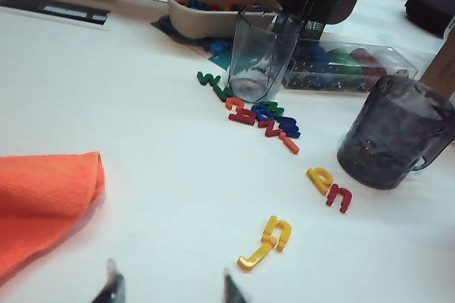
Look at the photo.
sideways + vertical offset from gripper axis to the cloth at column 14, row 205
12.6 centimetres left and 8.8 centimetres down
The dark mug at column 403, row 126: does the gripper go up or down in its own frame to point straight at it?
Down
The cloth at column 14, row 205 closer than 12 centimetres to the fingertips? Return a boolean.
False
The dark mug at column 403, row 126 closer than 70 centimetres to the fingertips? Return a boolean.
True
